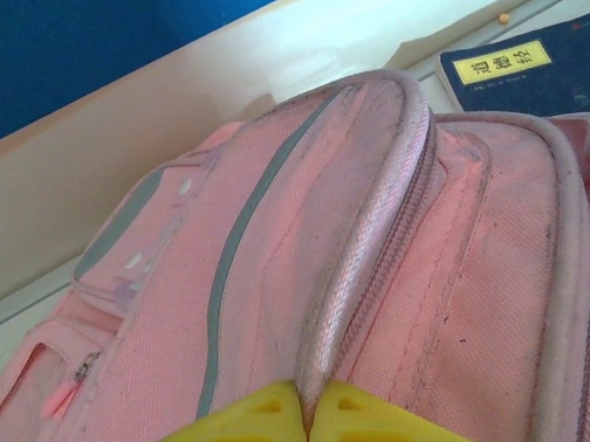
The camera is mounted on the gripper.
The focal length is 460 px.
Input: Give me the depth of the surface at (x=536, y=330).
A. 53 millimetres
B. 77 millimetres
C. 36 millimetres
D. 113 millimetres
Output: D
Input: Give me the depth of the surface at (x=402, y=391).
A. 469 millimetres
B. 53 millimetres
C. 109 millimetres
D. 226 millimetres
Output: C
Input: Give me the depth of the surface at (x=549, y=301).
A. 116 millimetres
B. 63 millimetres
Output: A
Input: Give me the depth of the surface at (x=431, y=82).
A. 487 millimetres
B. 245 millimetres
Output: A
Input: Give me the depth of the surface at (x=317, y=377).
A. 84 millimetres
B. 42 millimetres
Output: A
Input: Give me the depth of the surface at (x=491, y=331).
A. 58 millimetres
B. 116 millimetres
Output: B
